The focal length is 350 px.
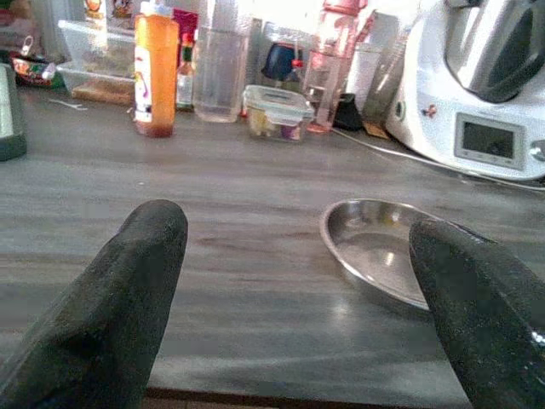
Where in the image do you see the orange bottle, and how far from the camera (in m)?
(156,73), 0.434 m

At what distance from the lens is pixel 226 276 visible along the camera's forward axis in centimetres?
25.3

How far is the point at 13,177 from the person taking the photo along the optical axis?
31.6 cm

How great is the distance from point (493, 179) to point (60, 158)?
0.643 m

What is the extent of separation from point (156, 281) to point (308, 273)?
0.679 feet

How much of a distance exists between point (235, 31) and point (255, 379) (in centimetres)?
51.3

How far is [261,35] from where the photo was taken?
0.716 m

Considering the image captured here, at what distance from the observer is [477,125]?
584mm

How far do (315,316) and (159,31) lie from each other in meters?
0.376

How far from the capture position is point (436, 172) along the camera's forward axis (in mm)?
580

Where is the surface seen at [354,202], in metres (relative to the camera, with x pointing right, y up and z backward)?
(0.076, 0.002, -0.333)

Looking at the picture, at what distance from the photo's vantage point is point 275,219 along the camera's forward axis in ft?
1.108

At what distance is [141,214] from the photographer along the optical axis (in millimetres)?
90

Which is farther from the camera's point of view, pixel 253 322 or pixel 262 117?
pixel 262 117

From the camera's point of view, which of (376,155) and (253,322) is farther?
(376,155)

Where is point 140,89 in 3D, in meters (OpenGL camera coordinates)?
(-0.174, 0.147, -0.443)

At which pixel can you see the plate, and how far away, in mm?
[378, 250], 309 mm

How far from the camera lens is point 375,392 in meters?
0.198

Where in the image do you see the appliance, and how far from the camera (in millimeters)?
(477, 85), 595 millimeters

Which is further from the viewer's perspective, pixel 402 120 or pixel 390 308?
pixel 402 120
